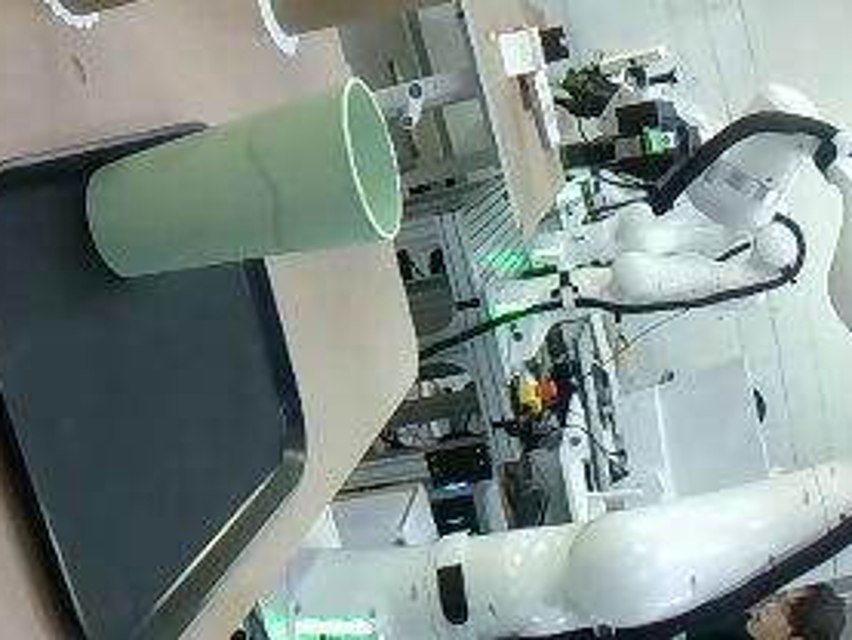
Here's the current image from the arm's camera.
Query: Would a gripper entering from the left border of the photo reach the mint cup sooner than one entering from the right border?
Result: yes
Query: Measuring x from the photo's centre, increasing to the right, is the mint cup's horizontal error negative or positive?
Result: negative
